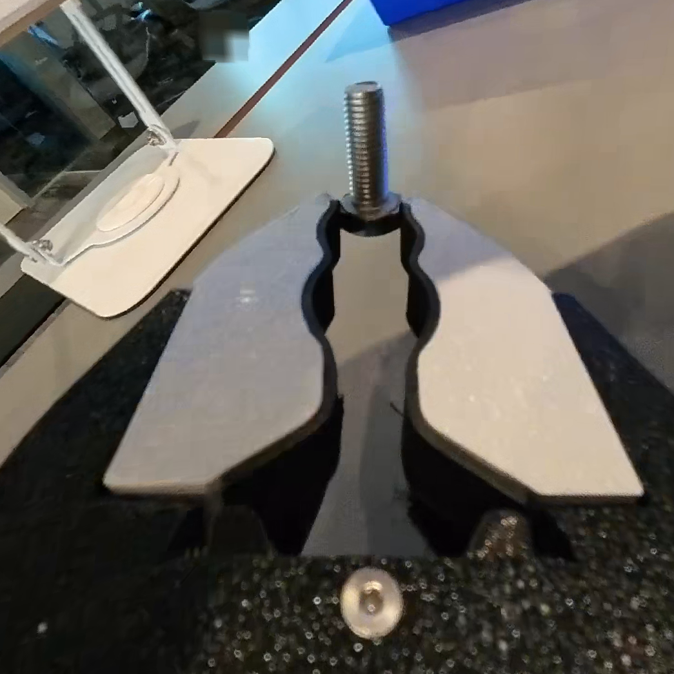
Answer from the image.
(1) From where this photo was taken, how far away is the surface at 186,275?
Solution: 319 mm
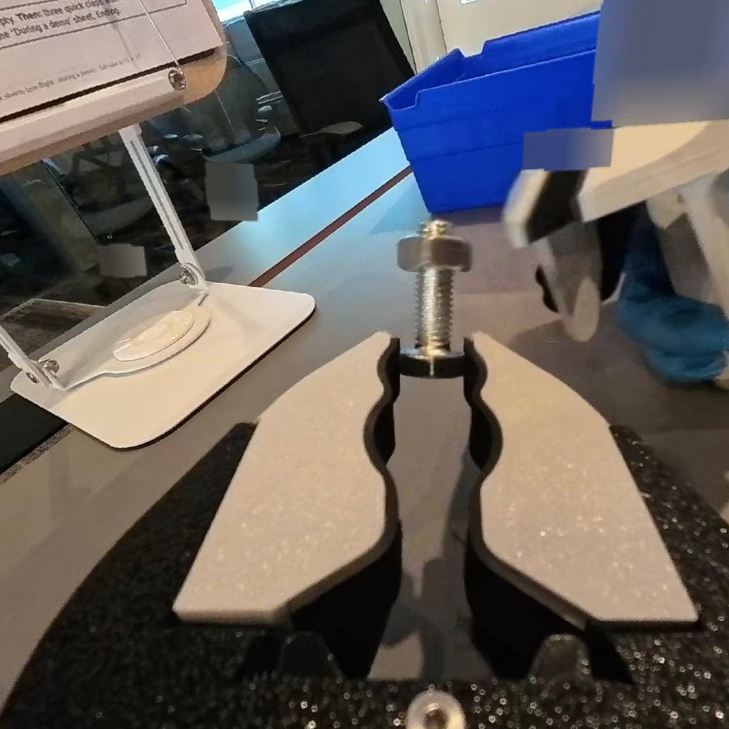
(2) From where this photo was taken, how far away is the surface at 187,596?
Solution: 68 mm
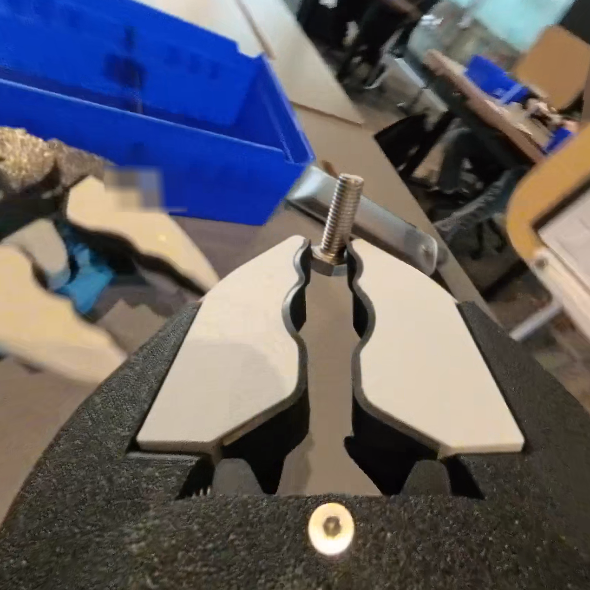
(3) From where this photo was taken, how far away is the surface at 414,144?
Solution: 2337 mm
